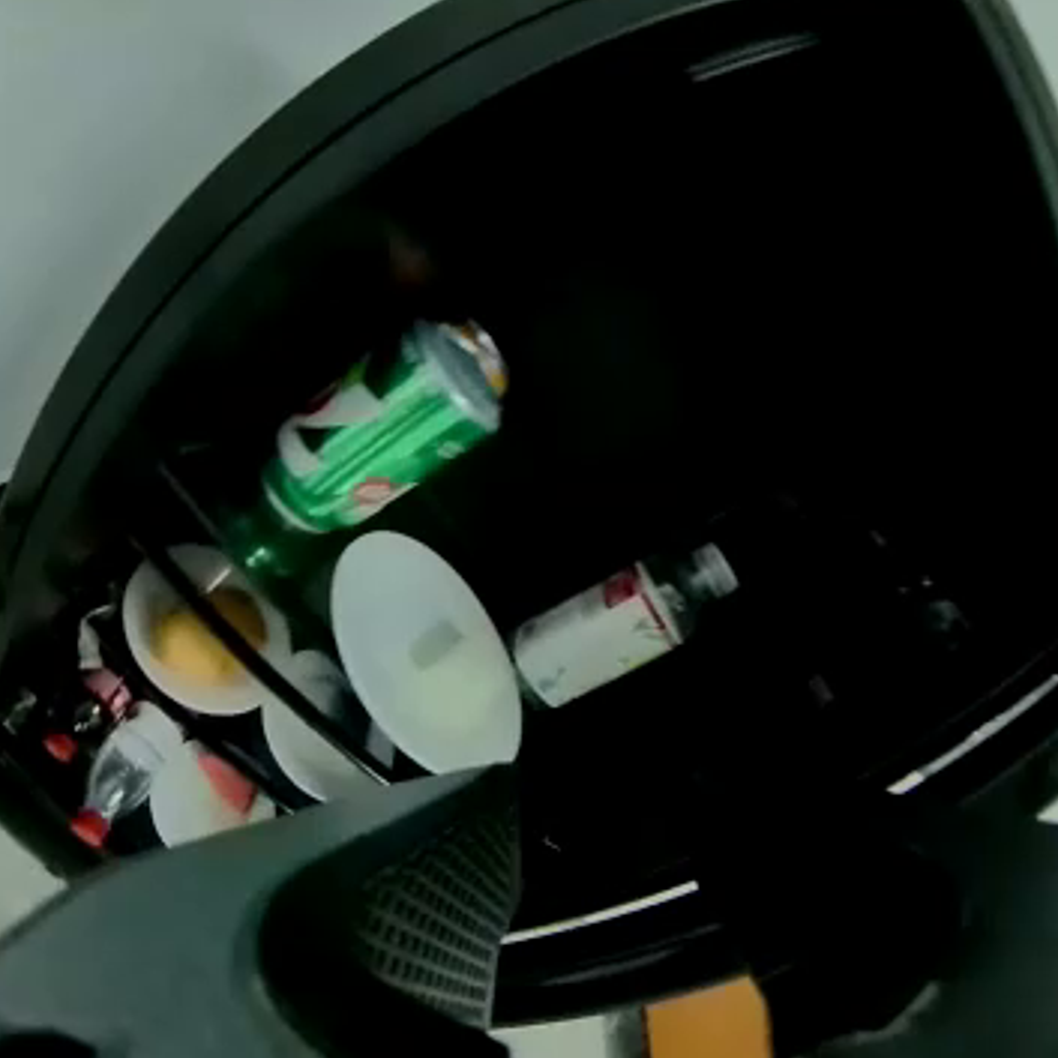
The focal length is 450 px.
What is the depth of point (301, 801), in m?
0.33
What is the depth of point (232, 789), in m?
0.40
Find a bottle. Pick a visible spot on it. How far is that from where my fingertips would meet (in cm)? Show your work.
Where the fingertips would meet: at (620, 759), depth ≈ 11.0 cm
Bottle: at (645, 609), depth ≈ 31.4 cm
Ahead = object depth - fingertip depth = 31.4 - 11.0 = 20.4 cm
Right of the fingertips ≈ 3.2 cm
Down from the fingertips ≈ -1.2 cm
Total distance = sqrt(ahead^2 + right^2 + down^2) = sqrt(20.4^2 + 3.2^2 + (-1.2)^2) = 20.7 cm
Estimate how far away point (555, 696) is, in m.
0.34
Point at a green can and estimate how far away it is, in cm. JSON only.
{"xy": [418, 403], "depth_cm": 18.2}
